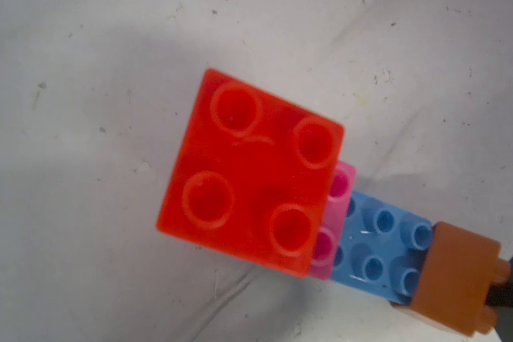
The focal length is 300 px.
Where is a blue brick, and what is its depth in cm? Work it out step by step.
Position in the image: (385, 240)
Opposite edges: (366, 291), (396, 206)
Span in pixels = √((396 - 366)² + (291 - 206)²) = 90 px
True span ≈ 3.0 cm
Depth = focal length × true span / span in pixels = 300 × 3.0 / 90 = 10.0 cm
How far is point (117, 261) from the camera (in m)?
0.107
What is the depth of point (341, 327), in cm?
12.5
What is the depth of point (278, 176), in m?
0.061
